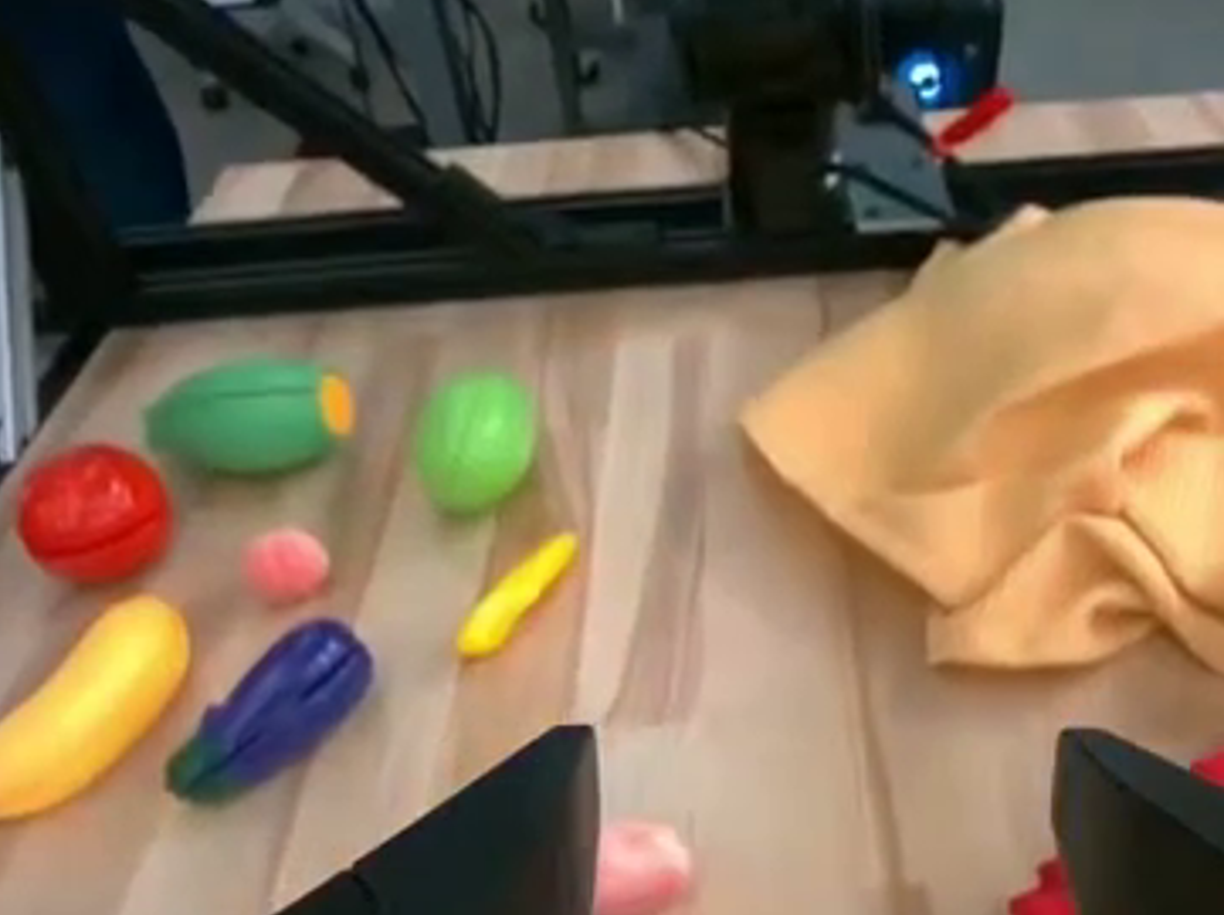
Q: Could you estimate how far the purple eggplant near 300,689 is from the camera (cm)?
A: 35.4 cm from the camera.
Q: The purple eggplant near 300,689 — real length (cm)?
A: close to 7.0 cm
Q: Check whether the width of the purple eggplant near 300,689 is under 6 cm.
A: Yes.
